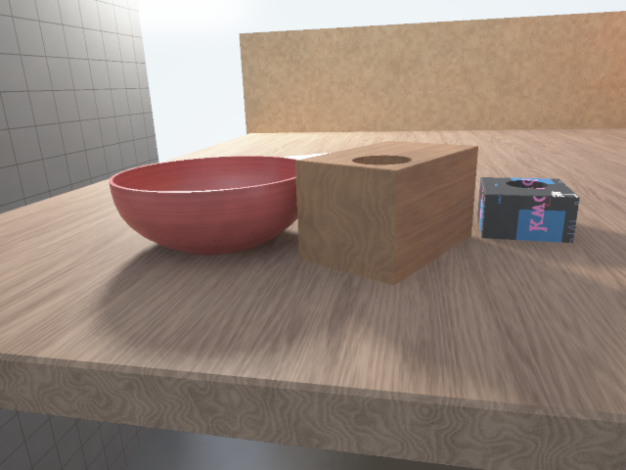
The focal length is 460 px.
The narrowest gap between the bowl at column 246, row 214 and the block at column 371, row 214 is 4 mm.
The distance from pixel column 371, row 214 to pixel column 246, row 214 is 73 mm.
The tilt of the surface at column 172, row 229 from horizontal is 64°.
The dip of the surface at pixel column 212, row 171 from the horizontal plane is 82°.
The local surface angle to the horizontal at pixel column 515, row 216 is 90°.
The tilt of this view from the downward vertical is 72°.
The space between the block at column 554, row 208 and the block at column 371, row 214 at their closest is 7 mm.
